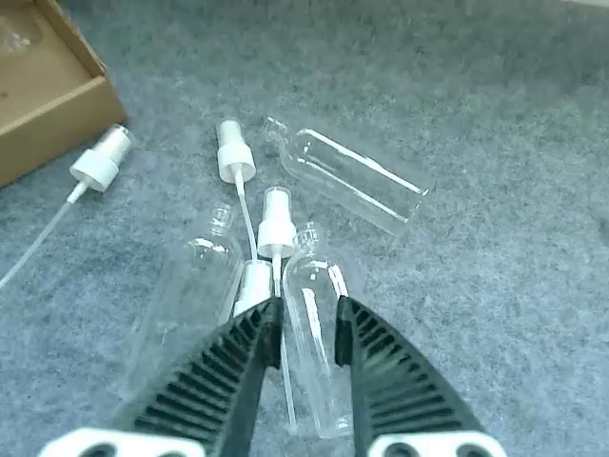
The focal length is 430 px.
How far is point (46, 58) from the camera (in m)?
0.314
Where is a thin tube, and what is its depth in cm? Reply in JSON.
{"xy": [67, 207], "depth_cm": 25.8}
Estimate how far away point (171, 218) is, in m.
0.271
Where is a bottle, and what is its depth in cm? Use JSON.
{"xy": [316, 275], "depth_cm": 25.7}
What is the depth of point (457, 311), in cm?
25.6
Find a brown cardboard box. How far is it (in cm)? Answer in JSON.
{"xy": [48, 123], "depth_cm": 25.5}
